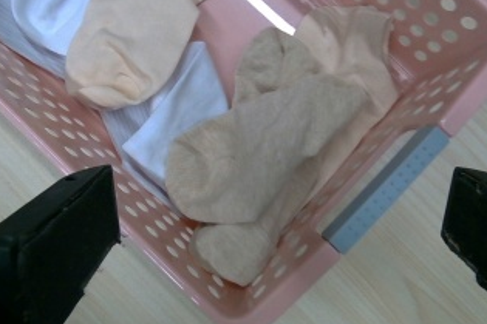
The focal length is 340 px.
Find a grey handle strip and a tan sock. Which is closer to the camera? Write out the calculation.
Grey handle strip: pixel (385, 192), depth ≈ 16.4 cm
Tan sock: pixel (269, 156), depth ≈ 20.6 cm
Compare the depths: 16.4 < 20.6
Closer to the camera: grey handle strip
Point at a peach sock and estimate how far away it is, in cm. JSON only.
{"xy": [130, 33], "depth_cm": 22.7}
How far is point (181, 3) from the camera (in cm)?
23.1
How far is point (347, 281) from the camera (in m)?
0.244
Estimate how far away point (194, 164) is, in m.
0.223
